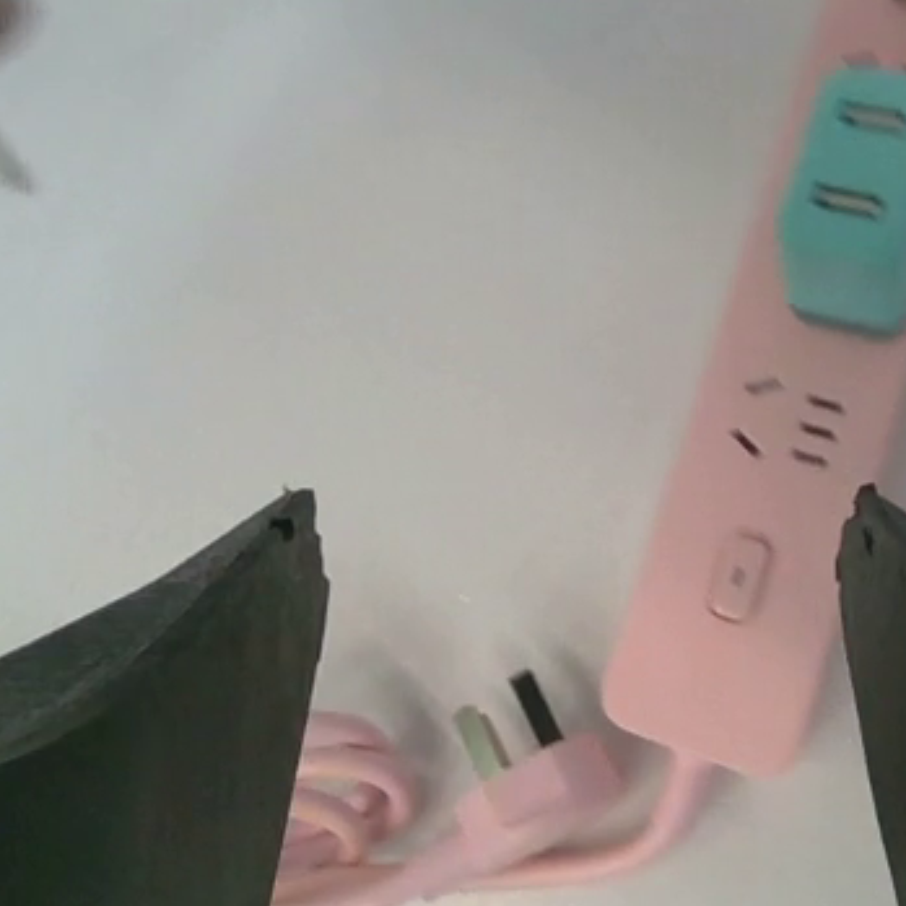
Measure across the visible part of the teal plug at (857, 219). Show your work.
Actual span ≈ 5.2 cm
Edges: (833, 324), (893, 72)
Span in pixels = √((893 - 833)² + (324 - 72)²) = 259 px
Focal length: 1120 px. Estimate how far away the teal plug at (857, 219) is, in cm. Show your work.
Distance from the camera = focal length · actual span / span in pixels = 1120 · 5.2 / 259 = 22.5 cm
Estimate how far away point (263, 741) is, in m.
0.119
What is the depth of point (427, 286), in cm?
31.8
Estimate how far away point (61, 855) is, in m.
0.075
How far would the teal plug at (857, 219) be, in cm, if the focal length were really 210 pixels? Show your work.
Distance from the camera = focal length · actual span / span in pixels = 210 · 5.2 / 259 = 4.2 cm
